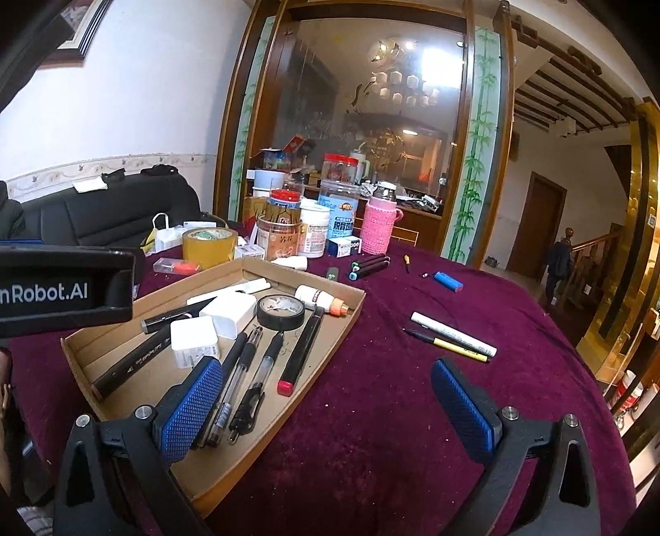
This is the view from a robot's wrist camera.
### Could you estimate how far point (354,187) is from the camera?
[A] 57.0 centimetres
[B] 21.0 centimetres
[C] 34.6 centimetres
A

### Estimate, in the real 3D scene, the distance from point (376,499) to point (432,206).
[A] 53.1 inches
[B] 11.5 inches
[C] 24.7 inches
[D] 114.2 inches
A

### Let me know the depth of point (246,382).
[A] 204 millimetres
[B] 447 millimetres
A

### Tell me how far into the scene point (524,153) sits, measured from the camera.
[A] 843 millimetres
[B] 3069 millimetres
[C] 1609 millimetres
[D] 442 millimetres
B

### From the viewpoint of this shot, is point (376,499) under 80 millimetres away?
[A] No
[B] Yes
A

